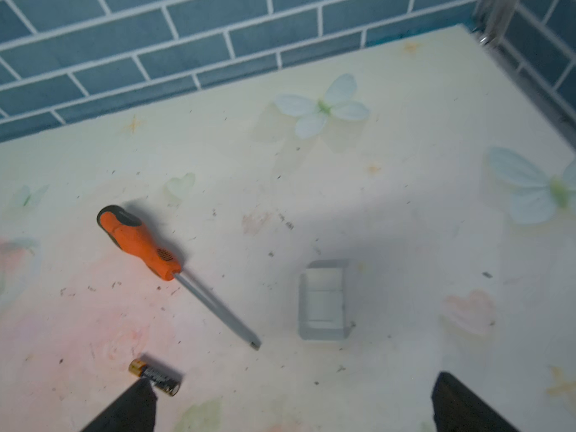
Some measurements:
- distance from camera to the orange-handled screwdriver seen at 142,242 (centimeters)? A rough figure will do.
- 26cm
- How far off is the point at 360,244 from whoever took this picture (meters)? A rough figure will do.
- 0.25m
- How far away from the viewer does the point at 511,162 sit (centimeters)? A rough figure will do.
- 27cm
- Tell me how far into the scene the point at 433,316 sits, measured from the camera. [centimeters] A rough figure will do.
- 22cm
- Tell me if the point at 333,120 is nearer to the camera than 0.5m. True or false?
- True
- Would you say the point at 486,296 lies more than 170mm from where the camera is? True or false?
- True
